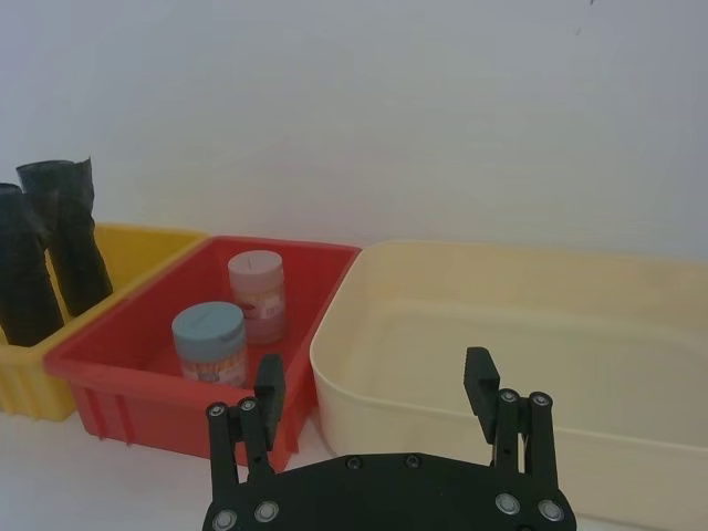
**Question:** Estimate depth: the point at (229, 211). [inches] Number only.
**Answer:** 22.2

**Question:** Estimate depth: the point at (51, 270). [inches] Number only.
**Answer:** 18.0

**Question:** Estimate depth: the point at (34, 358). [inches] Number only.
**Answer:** 11.6

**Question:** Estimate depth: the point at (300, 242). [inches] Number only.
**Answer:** 18.8

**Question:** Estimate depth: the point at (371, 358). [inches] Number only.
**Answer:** 15.8

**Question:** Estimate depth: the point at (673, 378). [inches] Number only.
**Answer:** 14.9

